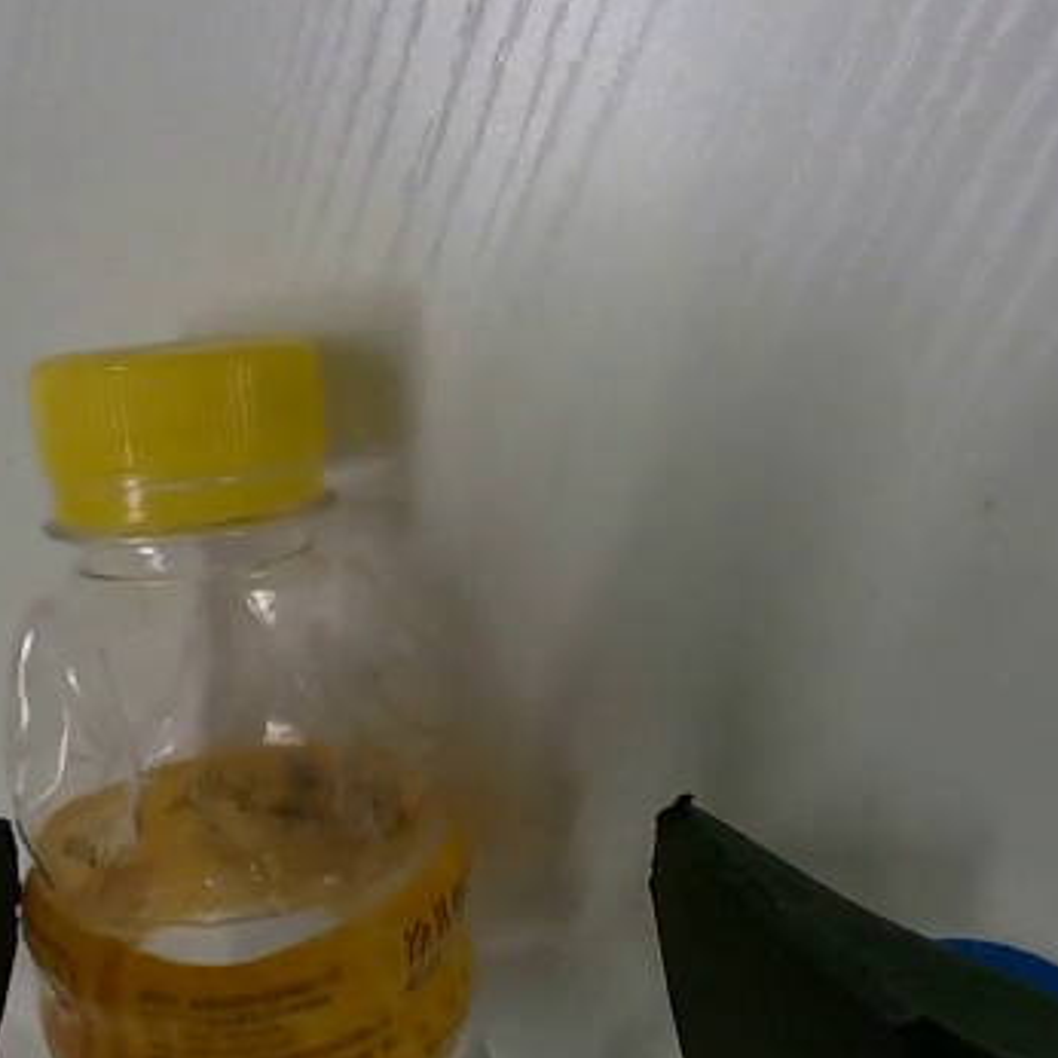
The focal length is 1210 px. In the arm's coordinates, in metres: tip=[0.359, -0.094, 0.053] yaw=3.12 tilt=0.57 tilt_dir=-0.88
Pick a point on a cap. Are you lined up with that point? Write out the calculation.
Cap: at (184, 435)
Going straight down, the gripper lands at: (336, 837)
Gap right in the image ≈ -0.012 m
Gap up in the image ≈ 0.051 m
Image right, in the arm's axes = (cos(yaw), sin(yaw)) = (cos(3.12), sin(3.12)) = (-1.000, 0.022)
Image up, in the arm's axes = (-sin(yaw), cos(yaw)) = (-0.022, -1.000)
Move = gap right * image right + gap up * image up = -0.012 * (-1.000, 0.022) + 0.051 * (-0.022, -1.000) = (0.011, -0.051) m
Goal = tip + move = (0.359, -0.094) + (0.011, -0.051) = (0.370, -0.145) m
Length of the move = sqrt(0.011^2 + (-0.051)^2) = 0.052 m
Lined up (within 0.02 m)? 0.052 >= 0.02, so no
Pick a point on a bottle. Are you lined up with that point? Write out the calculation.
Bottle: at (206, 701)
Going straight down, the gripper lands at: (336, 837)
Gap right in the image ≈ -0.019 m
Gap up in the image ≈ 0.014 m
Image right, in the arm's axes = (cos(yaw), sin(yaw)) = (cos(3.12), sin(3.12)) = (-1.000, 0.022)
Image up, in the arm's axes = (-sin(yaw), cos(yaw)) = (-0.022, -1.000)
Move = gap right * image right + gap up * image up = -0.019 * (-1.000, 0.022) + 0.014 * (-0.022, -1.000) = (0.019, -0.014) m
Goal = tip + move = (0.359, -0.094) + (0.019, -0.014) = (0.378, -0.108) m
Length of the move = sqrt(0.019^2 + (-0.014)^2) = 0.024 m
Lined up (within 0.02 m)? 0.024 >= 0.02, so no
